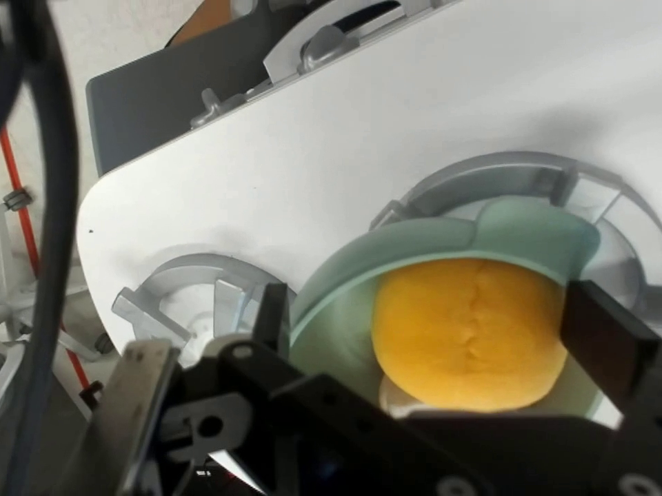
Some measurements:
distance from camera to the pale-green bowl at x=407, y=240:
16.5 cm
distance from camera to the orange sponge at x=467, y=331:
16.3 cm
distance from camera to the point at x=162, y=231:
28.5 cm
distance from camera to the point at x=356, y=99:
20.8 cm
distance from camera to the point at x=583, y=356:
14.9 cm
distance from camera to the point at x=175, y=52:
39.1 cm
